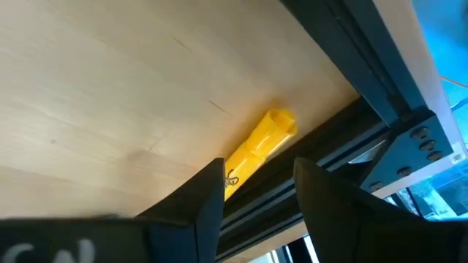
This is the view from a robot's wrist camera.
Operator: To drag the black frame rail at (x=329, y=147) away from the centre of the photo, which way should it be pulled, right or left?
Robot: right
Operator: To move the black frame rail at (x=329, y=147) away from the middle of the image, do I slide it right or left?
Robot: right
